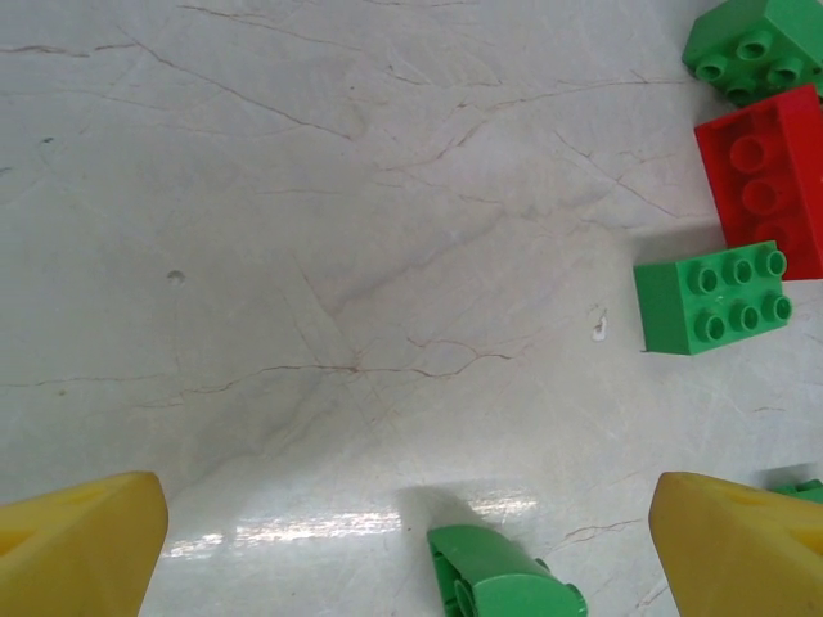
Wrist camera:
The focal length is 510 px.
How far sideways, vertically and forward or back is the green sloped lego seen at (502, 581) from the tool tip? Give it in mm.
Right: 24 millimetres; down: 47 millimetres; forward: 17 millimetres.
